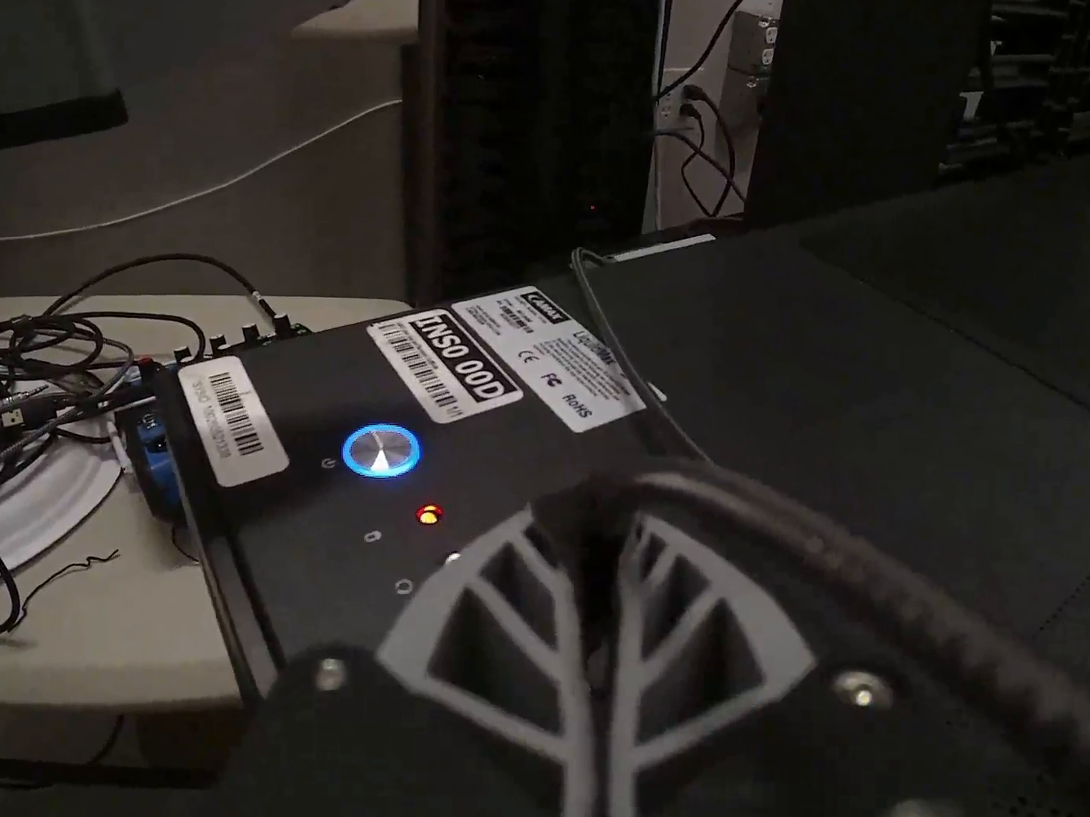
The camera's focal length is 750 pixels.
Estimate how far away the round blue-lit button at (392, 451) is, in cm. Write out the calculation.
True span ≈ 1.8 cm
Edge pixels: (342, 451), (420, 451)
Apparent span = 420 − 342 = 78 px
Depth = focal length × true span / apparent span = 750 × 1.8 / 78 = 17.3 cm
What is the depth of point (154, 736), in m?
0.62
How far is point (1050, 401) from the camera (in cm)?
22.0
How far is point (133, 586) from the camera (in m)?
0.38
